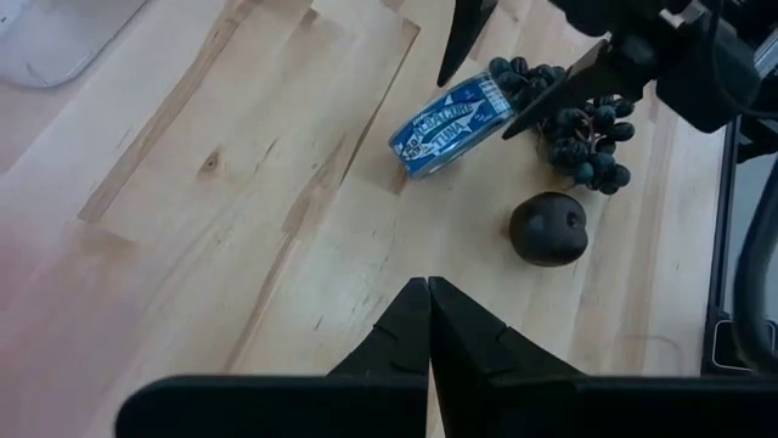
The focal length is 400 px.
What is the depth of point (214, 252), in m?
0.252
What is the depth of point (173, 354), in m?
0.232
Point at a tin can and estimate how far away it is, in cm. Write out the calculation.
Location: (471, 111)
Edges: (400, 160), (501, 91)
Size in the image = √((501 − 400)² + (160 − 91)²) = 122 px
Physical size ≈ 7.7 cm
Depth = focal length × physical size ÷ size in the image = 400 × 7.7 ÷ 122 = 25.2 cm
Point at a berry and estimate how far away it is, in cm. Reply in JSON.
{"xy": [620, 133], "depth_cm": 33.2}
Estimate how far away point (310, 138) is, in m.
0.291
